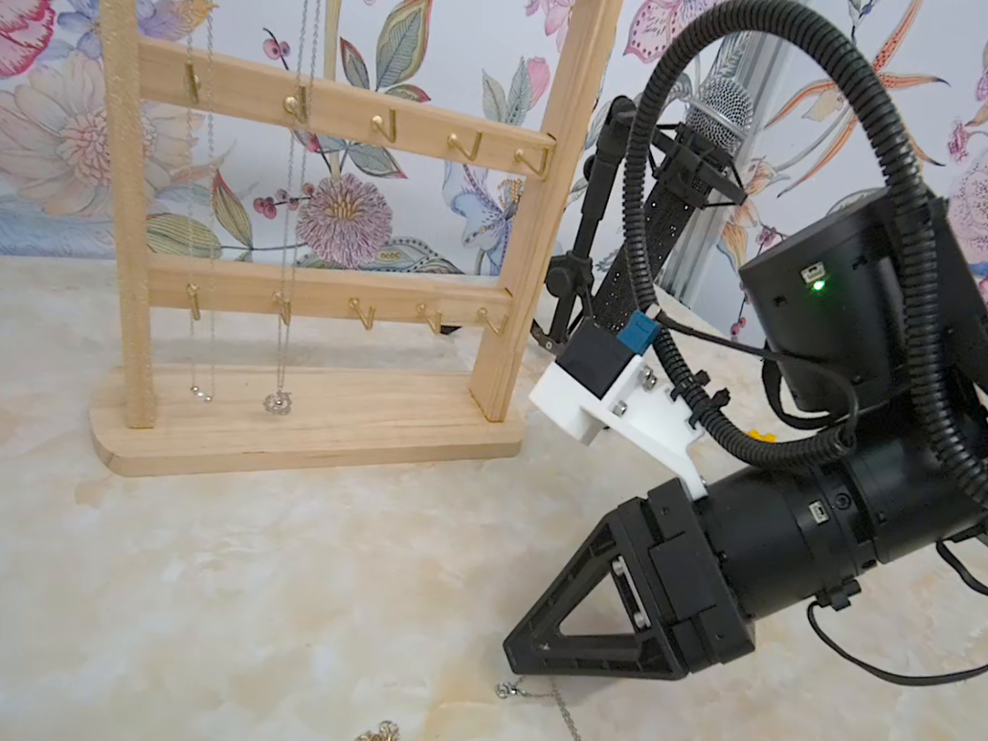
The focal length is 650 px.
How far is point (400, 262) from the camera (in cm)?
66.9
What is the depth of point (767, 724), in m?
0.327
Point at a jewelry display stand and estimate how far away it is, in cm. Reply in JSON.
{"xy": [307, 431], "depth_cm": 37.9}
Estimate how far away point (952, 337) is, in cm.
21.3
